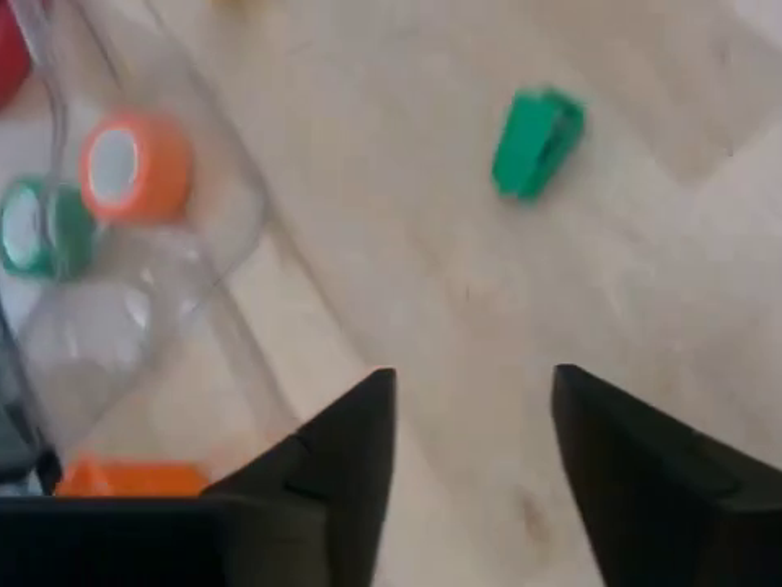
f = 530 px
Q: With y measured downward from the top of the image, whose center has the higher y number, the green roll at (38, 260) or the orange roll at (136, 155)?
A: the green roll
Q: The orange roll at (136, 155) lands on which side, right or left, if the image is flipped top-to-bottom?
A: left
